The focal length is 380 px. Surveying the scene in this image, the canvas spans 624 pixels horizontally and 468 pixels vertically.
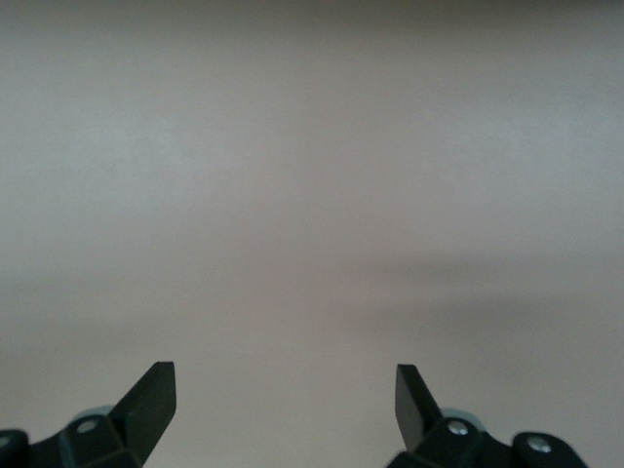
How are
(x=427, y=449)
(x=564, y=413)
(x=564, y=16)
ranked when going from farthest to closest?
(x=564, y=413)
(x=564, y=16)
(x=427, y=449)

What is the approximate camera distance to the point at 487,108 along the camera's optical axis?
1.701 ft

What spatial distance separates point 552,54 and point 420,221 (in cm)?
28.9

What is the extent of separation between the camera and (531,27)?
19.96 inches

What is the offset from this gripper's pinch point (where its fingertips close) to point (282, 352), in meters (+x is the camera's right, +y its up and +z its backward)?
(-0.037, -0.112, -0.391)

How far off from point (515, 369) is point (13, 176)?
0.775 metres

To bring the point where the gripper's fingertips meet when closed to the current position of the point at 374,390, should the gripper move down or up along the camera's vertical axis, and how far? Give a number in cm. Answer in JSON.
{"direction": "down", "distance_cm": 17.3}

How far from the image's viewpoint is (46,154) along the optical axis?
0.517 metres

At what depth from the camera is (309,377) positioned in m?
0.560

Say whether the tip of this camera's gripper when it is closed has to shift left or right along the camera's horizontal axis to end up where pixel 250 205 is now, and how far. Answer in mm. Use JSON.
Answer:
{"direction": "left", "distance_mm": 79}

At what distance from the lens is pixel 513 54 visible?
0.511 metres

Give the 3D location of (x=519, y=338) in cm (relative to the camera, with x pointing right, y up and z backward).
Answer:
(30.4, -15.4, -55.7)

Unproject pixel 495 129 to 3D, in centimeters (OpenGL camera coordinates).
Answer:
(25.2, 14.8, -52.2)

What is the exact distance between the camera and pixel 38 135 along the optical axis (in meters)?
0.514

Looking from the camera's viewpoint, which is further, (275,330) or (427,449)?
(275,330)

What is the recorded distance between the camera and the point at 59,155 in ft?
1.697

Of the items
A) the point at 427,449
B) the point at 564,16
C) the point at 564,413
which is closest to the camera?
the point at 427,449

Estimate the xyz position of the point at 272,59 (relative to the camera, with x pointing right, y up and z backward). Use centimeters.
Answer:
(-5.7, 23.7, -50.7)

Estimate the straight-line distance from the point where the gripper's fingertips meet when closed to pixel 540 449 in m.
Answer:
0.098

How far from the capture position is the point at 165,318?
1.794 ft

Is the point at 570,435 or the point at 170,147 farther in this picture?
the point at 570,435

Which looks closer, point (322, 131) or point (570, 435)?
point (322, 131)

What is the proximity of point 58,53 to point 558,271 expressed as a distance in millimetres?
762

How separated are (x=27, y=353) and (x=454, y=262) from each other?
0.638 m

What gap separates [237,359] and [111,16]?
50.4 centimetres

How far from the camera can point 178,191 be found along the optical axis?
52.6 cm

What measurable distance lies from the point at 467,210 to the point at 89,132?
538 millimetres
